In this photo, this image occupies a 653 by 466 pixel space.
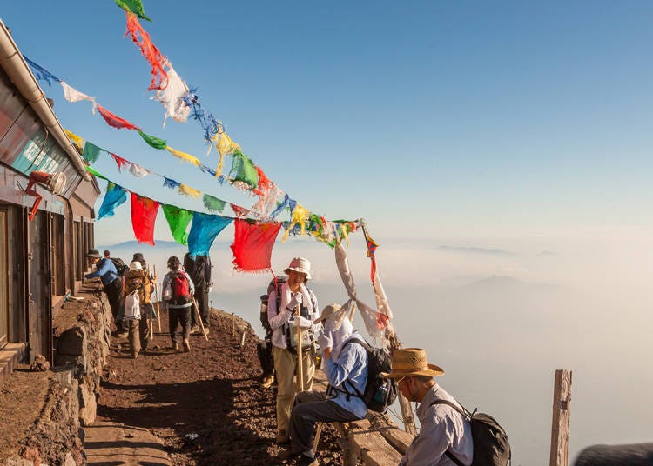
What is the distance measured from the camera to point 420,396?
389 cm

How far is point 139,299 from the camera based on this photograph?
10727 mm

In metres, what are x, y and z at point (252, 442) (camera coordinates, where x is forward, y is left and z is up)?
(6.50, 0.95, -2.71)

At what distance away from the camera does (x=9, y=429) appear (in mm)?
3643

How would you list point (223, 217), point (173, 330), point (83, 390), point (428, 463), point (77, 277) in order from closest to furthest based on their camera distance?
1. point (428, 463)
2. point (83, 390)
3. point (223, 217)
4. point (173, 330)
5. point (77, 277)

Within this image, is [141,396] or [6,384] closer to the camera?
[6,384]

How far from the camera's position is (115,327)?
47.2ft

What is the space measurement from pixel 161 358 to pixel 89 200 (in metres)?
7.43

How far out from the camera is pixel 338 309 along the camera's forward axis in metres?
5.48

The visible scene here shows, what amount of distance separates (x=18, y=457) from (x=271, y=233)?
5582 mm

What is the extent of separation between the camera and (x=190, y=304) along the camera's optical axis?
35.0ft

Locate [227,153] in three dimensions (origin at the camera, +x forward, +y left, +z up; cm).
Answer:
(734, 144, 116)

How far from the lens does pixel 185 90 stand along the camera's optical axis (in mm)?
6180

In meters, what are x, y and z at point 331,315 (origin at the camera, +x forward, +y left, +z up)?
(5.47, -0.05, -0.89)

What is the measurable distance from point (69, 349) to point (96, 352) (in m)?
1.85

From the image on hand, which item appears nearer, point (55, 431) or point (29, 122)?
point (55, 431)

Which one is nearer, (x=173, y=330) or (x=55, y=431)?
(x=55, y=431)

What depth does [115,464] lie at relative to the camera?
5512mm

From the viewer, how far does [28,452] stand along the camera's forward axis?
133 inches

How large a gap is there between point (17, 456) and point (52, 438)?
0.67 meters

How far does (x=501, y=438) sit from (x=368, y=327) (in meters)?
2.60

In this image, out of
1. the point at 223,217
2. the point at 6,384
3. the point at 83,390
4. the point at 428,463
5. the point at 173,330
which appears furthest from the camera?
the point at 173,330

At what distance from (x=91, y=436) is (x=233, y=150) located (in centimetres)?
423
